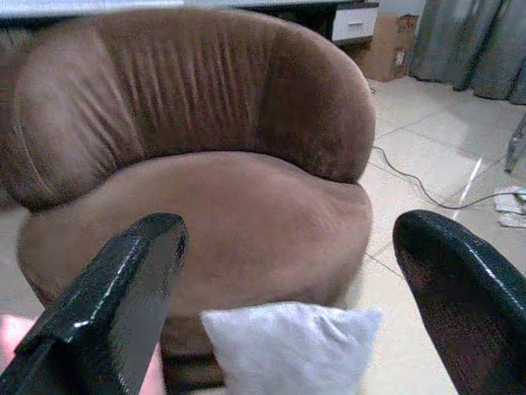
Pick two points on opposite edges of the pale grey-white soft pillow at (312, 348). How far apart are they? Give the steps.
Physical size ≈ 24.9 cm
Edge pixels: (214, 348), (371, 348)
Size in pixels = 371 − 214 = 157 px
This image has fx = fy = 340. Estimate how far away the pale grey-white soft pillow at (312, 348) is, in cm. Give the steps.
Depth = focal length × physical size ÷ size in pixels = 340 × 24.9 ÷ 157 = 53.9 cm
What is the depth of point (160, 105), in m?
0.905
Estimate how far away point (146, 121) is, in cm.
90.4
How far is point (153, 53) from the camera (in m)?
0.878
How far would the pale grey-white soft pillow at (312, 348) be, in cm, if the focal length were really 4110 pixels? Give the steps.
Depth = focal length × physical size ÷ size in pixels = 4110 × 24.9 ÷ 157 = 651.8 cm
